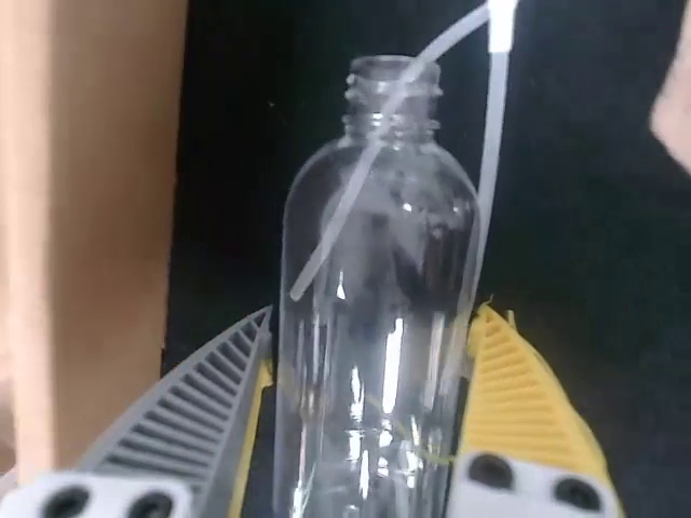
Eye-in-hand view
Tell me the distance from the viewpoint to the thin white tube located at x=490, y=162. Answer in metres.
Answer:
0.130 metres, roughly.
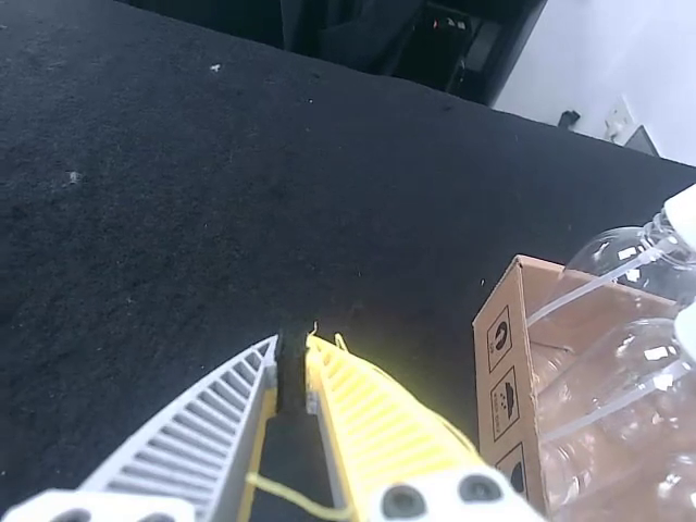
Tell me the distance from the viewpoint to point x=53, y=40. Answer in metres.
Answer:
0.359 metres, roughly.
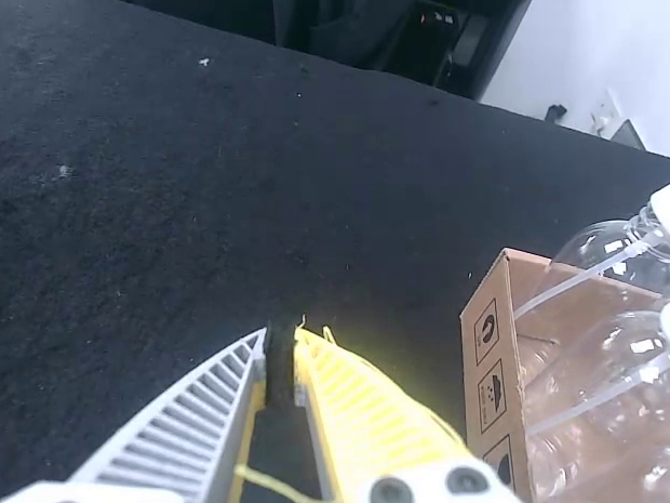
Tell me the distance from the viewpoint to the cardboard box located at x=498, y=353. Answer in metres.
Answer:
0.207 metres, roughly.
